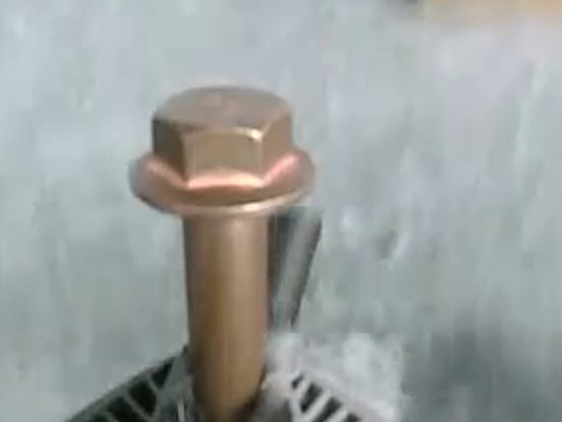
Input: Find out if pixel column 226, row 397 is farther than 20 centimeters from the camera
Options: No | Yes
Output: No
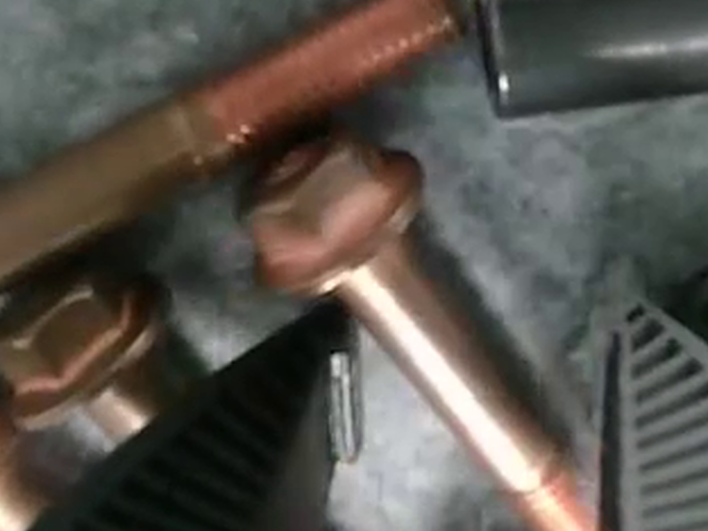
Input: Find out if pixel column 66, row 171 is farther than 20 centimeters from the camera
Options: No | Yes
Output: No
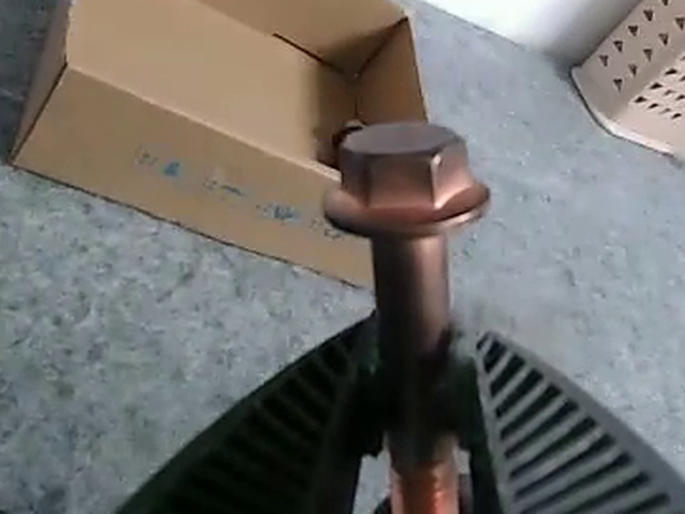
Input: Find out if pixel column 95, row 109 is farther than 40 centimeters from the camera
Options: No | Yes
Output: No
